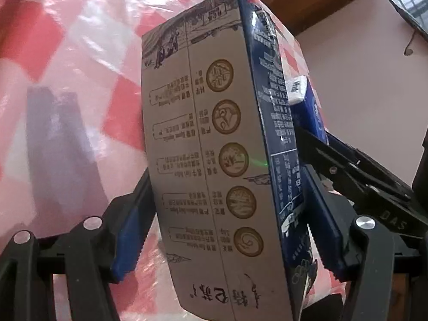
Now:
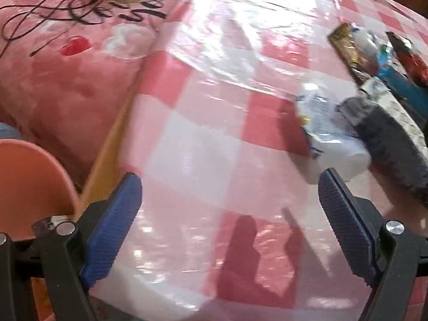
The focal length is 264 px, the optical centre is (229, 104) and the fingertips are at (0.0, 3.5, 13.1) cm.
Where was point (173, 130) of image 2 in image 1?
[32, 111]
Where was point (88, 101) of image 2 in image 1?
out of view
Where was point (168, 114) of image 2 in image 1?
[30, 90]
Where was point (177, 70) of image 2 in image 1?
[48, 32]
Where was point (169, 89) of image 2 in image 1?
[36, 58]
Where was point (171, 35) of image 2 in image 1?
out of view
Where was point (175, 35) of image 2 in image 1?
out of view
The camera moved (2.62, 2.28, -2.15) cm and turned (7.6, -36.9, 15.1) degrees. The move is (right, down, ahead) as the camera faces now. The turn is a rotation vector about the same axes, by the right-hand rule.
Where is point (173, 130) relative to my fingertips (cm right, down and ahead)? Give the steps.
Same point in image 1: (32, 111)
Lens distortion: too large to triangulate
Depth ~ 17.8 cm
Right of the camera = (x - centre x) * depth / focal length = (173 - 229) * 17.8 / 264 = -3.8 cm
Down from the camera = (y - centre y) * depth / focal length = (130 - 104) * 17.8 / 264 = 1.8 cm
Offset = (right, down, depth) - fingertips = (-3.8, 1.8, 17.8) - (0.0, 3.5, 13.1) = (-3.8, -1.7, 4.7) cm
Between the fingers? no
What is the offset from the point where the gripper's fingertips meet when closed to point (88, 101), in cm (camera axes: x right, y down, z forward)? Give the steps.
Same point in image 1: out of view, so can't triangulate
Depth ~ 31.4 cm
Right of the camera ~ -18.8 cm
Down from the camera ~ -0.4 cm
Offset = (right, down, depth) - fingertips = (-18.8, -0.4, 31.4) - (0.0, 3.5, 13.1) = (-18.8, -3.9, 18.3) cm
Between the fingers? no
